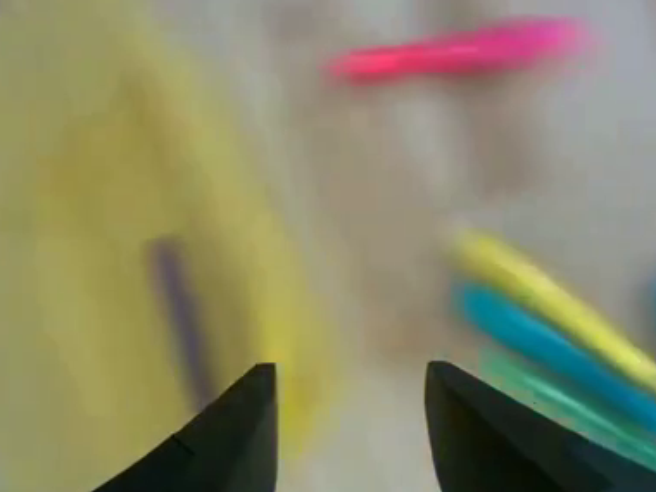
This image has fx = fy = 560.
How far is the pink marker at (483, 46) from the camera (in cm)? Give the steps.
Real size ≈ 9.1 cm
Edges: (334, 61), (587, 36)
Size in pixels = √((587 − 334)² + (61 − 36)²) = 254 px
Distance from the camera = focal length × real size / size in pixels = 560 × 9.1 / 254 = 20.1 cm
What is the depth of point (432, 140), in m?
0.213
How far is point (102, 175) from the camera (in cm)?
25.8
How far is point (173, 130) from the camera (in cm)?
24.6
